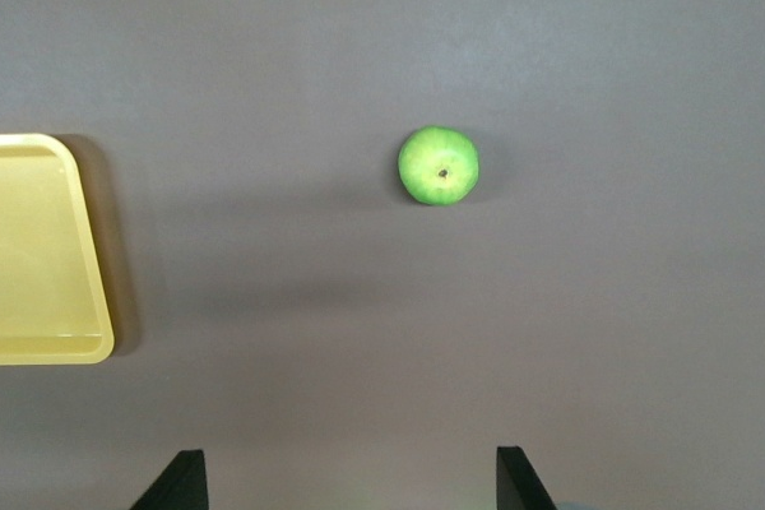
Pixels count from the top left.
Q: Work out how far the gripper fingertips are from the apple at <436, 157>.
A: 34 cm from the fingertips.
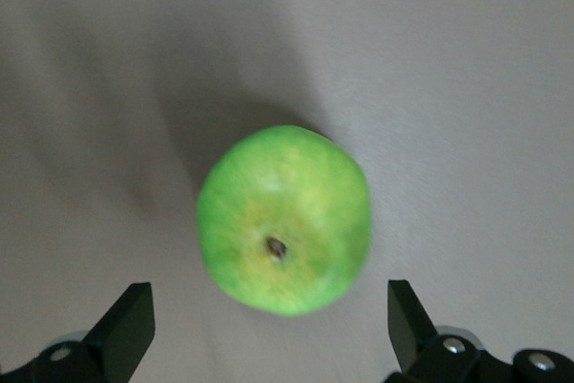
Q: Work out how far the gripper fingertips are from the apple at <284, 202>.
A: 4 cm from the fingertips.
